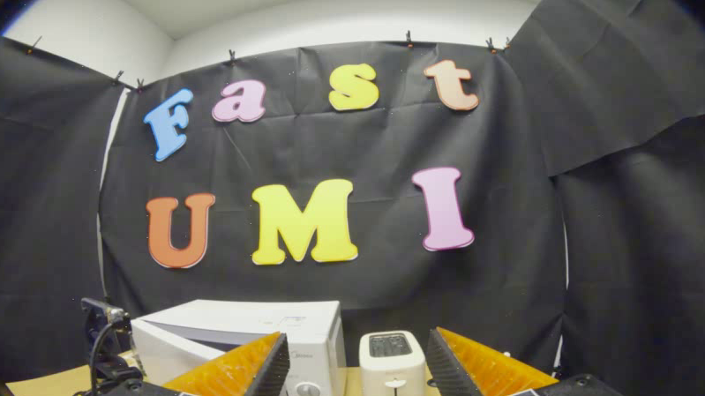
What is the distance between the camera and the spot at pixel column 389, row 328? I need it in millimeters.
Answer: 812 mm
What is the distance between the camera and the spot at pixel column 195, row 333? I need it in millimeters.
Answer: 429 mm
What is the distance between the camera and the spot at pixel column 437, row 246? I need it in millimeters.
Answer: 864 mm
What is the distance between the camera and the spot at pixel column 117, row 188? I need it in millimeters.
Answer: 925 mm
